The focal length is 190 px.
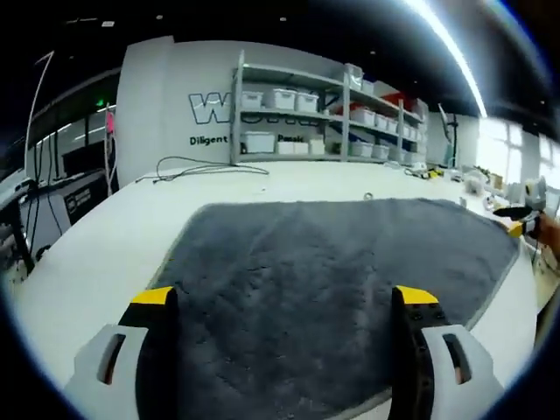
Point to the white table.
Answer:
[105,254]

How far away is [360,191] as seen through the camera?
481 millimetres

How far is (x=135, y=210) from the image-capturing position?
0.301 metres

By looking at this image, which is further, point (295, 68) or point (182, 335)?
point (295, 68)

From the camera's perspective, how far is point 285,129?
2.707 meters

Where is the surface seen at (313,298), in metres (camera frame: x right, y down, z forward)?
(0.024, 0.071, 0.134)

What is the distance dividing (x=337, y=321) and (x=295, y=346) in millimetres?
36

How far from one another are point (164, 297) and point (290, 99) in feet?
7.563

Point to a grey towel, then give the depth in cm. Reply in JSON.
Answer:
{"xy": [332, 271], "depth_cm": 16.6}

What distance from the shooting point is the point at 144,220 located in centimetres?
26.1

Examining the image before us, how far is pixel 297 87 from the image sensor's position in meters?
2.493

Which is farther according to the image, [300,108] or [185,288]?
[300,108]

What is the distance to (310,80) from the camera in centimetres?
209.1

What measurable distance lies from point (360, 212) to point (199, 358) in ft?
1.028

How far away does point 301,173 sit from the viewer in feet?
2.280

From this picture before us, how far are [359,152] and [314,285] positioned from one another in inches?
126.02

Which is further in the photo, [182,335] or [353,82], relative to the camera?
[353,82]

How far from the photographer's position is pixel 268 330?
10.5cm

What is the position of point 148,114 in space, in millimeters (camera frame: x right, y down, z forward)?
(-1734, -1217, 1680)
